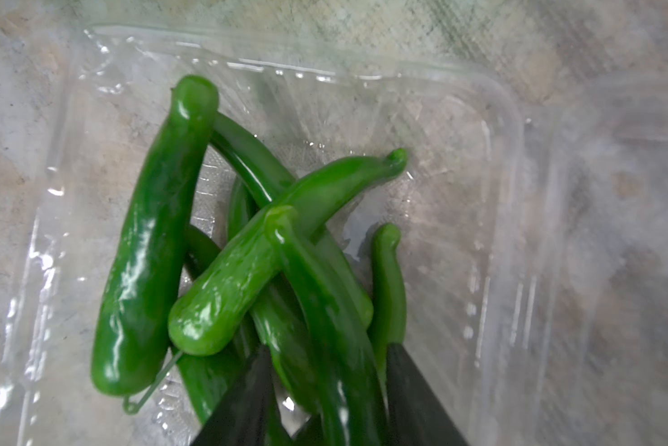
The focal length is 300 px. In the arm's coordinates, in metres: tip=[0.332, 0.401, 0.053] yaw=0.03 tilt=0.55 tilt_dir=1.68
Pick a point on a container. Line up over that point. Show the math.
Container: at (582, 219)
Where the gripper would land: (328, 367)
Offset right in the image ≈ 0.108 m
Offset up in the image ≈ 0.044 m
Image right, in the arm's axes = (cos(yaw), sin(yaw)) = (cos(0.03), sin(0.03)) = (1.000, 0.030)
Image up, in the arm's axes = (-sin(yaw), cos(yaw)) = (-0.030, 1.000)
Move = offset right · image right + offset up · image up = 0.108 · (1.000, 0.030) + 0.044 · (-0.030, 1.000) = (0.107, 0.047) m
New position = tip + move = (0.332, 0.401) + (0.107, 0.047) = (0.439, 0.448) m
Length of the move = √(0.107² + 0.047²) = 0.117 m
Lined up before the move (within 0.02 m)? 0.117 ≥ 0.02, so no
